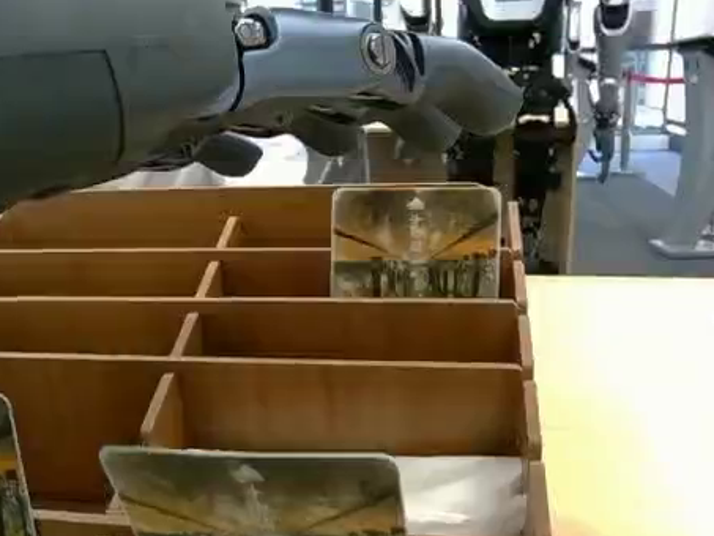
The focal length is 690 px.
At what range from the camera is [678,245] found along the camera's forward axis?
317.8 cm

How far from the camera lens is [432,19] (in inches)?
78.55

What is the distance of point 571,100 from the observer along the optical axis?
6.660ft

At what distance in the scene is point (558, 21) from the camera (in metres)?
1.968
